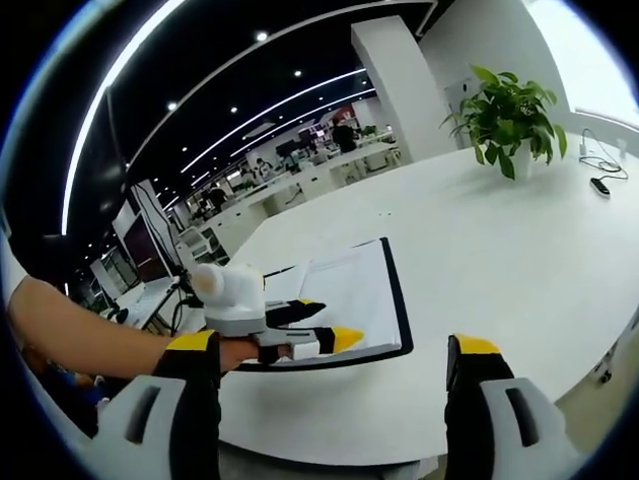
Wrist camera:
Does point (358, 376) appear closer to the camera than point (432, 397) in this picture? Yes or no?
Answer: no
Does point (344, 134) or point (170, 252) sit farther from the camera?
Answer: point (344, 134)
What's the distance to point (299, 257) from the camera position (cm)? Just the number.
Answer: 62.3
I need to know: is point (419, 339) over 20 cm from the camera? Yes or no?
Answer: yes
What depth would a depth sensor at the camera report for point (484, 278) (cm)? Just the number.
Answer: 25.8
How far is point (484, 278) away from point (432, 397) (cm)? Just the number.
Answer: 20.1
